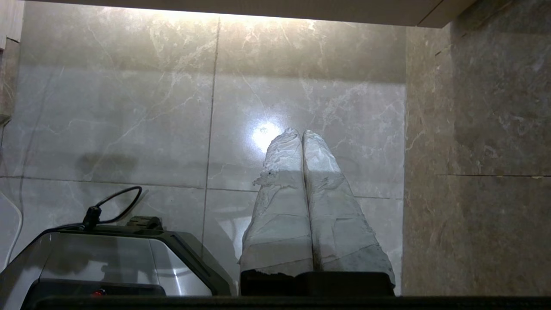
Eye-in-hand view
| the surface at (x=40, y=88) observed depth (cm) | 77.7 |
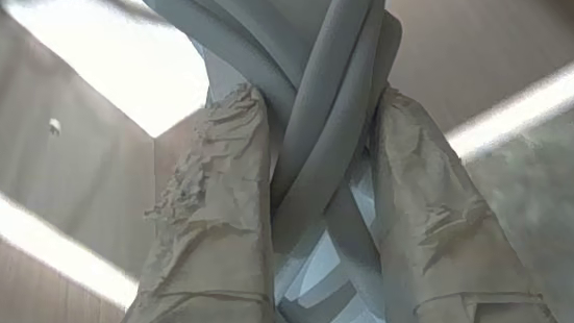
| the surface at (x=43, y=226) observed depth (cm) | 29.4 |
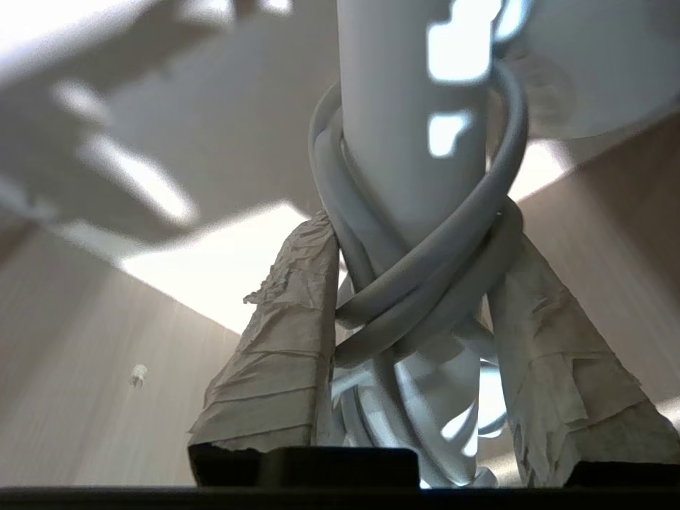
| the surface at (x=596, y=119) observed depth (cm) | 18.7 |
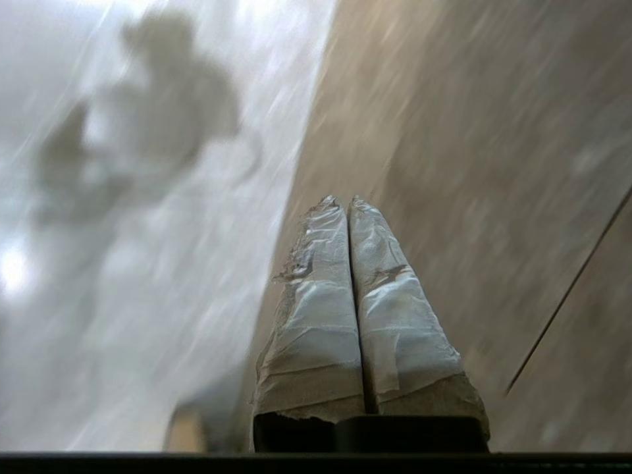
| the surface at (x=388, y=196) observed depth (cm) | 41.2 |
